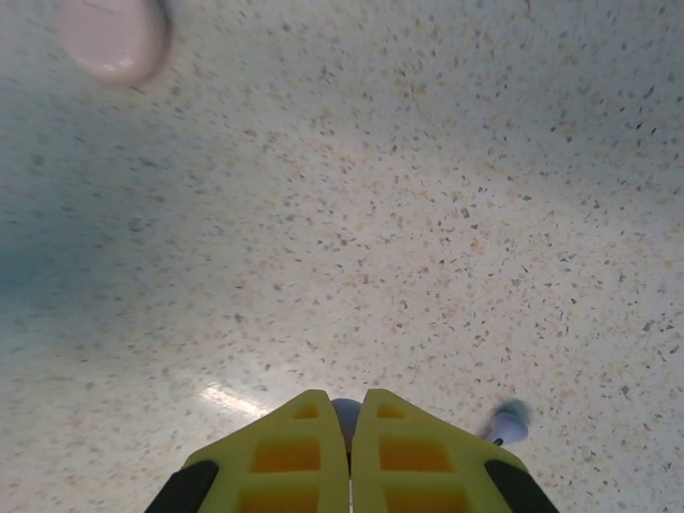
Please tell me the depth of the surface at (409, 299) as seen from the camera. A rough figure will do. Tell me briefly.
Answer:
The distance between the lens and the surface at (409, 299) is 20 centimetres.
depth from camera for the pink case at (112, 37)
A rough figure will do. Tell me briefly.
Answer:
The pink case at (112, 37) is at a depth of 19 centimetres.
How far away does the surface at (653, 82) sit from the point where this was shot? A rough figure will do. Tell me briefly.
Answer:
Looking through the camera, the surface at (653, 82) is about 18 centimetres away.
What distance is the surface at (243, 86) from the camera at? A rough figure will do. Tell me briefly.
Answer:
The distance between the lens and the surface at (243, 86) is 20 centimetres.
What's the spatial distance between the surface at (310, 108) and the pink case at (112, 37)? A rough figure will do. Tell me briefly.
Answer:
The estimated distance from the pink case at (112, 37) to the surface at (310, 108) is 9 centimetres.
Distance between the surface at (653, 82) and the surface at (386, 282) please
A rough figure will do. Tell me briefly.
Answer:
The 3D distance between the surface at (653, 82) and the surface at (386, 282) comes to 15 centimetres.
